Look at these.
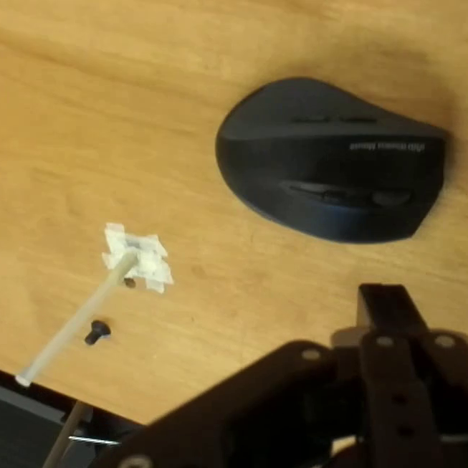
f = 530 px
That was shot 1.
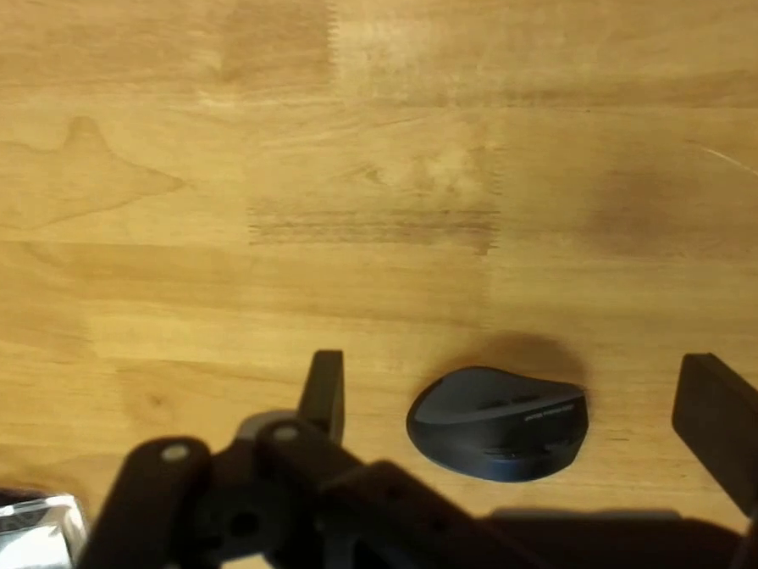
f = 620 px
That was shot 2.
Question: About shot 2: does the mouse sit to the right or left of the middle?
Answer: Right

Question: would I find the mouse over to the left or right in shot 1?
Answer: Right

